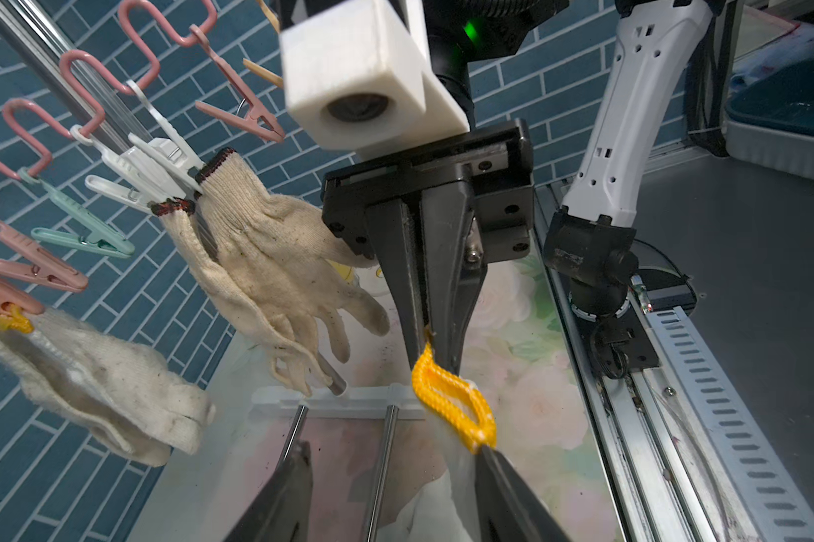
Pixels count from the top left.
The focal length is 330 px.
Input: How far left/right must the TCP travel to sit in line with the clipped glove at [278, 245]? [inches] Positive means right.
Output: -3.7
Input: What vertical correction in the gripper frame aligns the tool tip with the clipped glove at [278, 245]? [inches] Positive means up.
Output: -0.9
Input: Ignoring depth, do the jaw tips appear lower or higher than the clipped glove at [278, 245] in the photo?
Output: lower
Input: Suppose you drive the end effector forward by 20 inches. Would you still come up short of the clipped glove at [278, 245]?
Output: no
